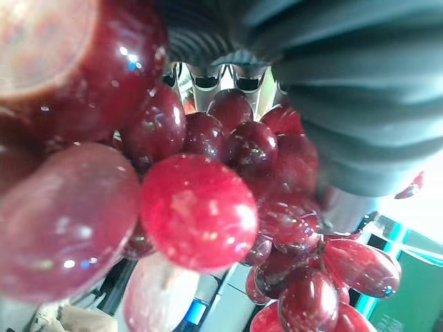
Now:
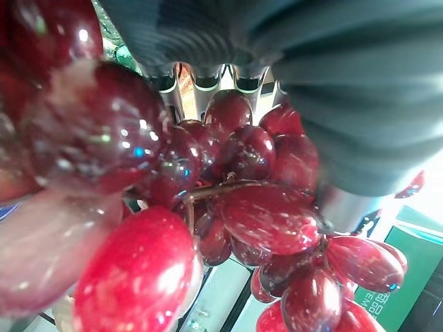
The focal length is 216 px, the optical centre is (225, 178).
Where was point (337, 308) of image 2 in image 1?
on the gripper
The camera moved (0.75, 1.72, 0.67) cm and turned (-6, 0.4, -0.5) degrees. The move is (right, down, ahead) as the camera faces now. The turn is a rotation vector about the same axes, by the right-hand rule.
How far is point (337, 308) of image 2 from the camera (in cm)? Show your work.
Same point in image 1: it moves with the camera, so can't triangulate
Depth by eye ≈ 7.7 cm
